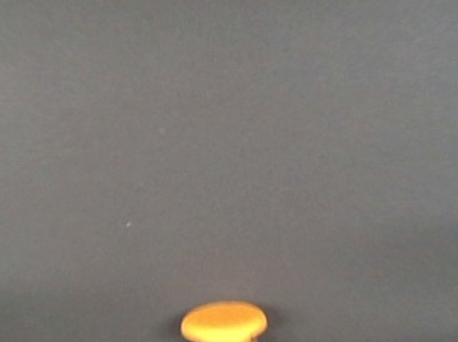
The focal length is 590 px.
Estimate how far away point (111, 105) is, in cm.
28.3
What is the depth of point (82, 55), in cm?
28.1
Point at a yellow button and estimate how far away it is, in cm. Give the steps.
Position in the image: (221, 326)
Edge pixels: (181, 326), (265, 326)
Size in the image = 265 − 181 = 84 px
Physical size ≈ 3.7 cm
Depth = focal length × physical size / size in the image = 590 × 3.7 / 84 = 26.0 cm
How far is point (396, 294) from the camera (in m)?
0.28
